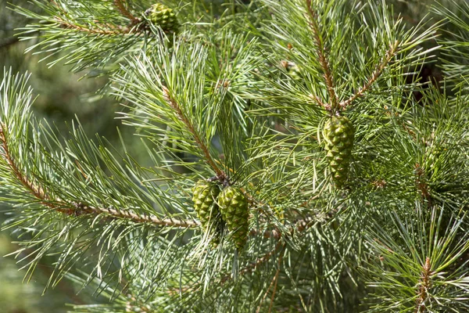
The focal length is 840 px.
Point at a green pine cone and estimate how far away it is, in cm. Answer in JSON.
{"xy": [339, 147], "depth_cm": 61.1}
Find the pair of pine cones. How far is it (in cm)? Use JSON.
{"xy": [222, 210], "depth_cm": 62.3}
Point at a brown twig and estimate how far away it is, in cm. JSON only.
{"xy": [194, 134], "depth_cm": 63.6}
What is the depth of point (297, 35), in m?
0.618
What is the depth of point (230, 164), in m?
0.674
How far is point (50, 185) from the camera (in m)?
0.659
